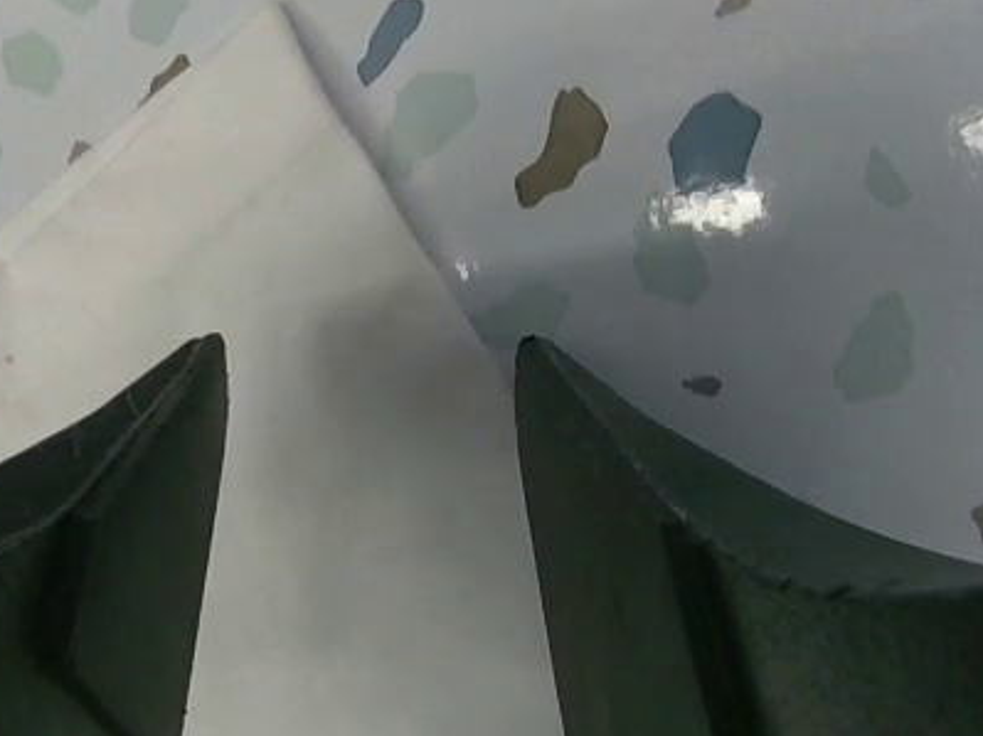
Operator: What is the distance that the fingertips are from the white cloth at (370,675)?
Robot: Looks like 6.0 centimeters.
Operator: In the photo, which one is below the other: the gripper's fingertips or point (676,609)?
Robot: Point (676,609) appears below the gripper's fingertips in the photo.
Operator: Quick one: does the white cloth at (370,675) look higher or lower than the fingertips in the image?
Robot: The white cloth at (370,675) is lower in the image.
